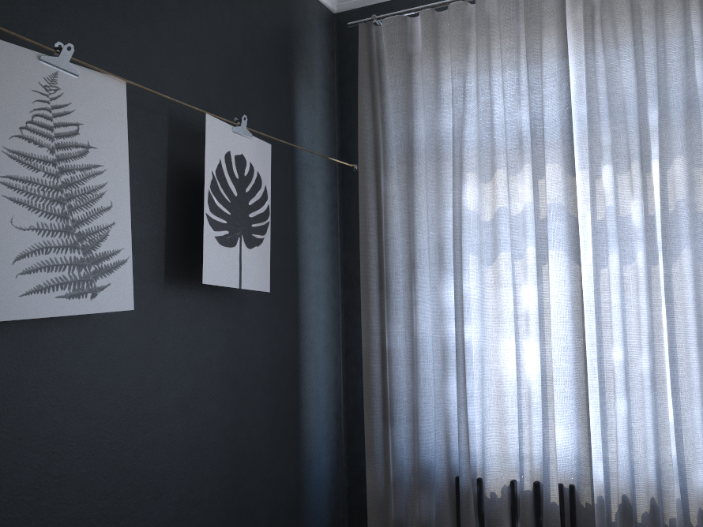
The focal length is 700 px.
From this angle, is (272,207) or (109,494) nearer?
(109,494)

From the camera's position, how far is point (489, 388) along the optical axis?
2.84m

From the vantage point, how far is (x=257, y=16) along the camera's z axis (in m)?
2.86

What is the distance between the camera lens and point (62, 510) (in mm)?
1838

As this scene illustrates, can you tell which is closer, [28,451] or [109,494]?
[28,451]

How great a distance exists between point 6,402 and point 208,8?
1.56m

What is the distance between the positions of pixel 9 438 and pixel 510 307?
6.29ft

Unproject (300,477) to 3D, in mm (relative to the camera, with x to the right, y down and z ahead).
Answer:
(-215, 905, 2942)

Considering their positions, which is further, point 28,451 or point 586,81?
point 586,81

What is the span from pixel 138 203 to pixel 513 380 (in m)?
1.63

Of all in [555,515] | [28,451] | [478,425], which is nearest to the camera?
[28,451]

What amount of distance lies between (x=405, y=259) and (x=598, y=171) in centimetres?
87

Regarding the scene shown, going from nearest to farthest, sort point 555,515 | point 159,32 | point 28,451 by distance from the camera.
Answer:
point 28,451 < point 159,32 < point 555,515

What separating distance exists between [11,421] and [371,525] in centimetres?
176

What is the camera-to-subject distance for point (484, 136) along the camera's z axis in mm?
2937

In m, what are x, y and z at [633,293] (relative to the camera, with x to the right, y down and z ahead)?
(1.06, 0.11, 2.62)

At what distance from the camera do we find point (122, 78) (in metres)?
1.99

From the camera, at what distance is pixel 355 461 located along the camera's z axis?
328 cm

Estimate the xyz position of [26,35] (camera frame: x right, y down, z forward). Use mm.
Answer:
(-844, -591, 1838)

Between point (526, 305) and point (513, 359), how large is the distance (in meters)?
0.23

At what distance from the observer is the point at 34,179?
1715mm

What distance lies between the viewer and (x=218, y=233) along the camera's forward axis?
235 cm

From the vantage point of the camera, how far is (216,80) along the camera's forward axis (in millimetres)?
2579
